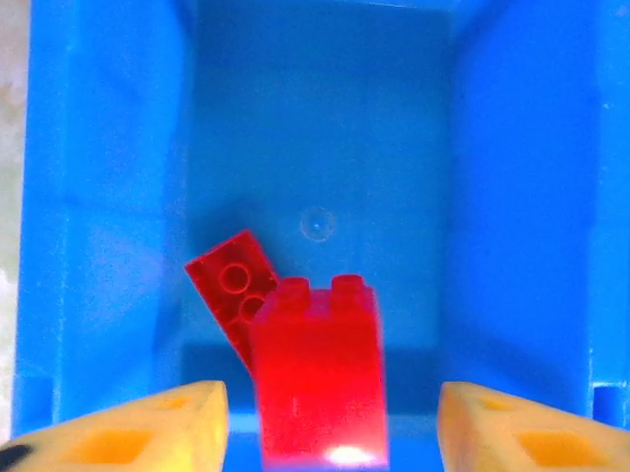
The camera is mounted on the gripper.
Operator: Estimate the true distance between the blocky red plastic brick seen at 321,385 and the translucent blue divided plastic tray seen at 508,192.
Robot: 9.7 centimeters.
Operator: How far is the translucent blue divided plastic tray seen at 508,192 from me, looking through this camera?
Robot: 15.9 centimeters.
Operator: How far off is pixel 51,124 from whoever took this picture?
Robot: 10.5 centimeters.
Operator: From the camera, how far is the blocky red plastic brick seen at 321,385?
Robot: 11.9 centimeters.
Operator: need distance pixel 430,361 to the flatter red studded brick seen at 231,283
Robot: 10.7 centimeters.
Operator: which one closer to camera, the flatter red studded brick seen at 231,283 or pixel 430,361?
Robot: The flatter red studded brick seen at 231,283.
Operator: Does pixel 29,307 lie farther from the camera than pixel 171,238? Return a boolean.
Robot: False
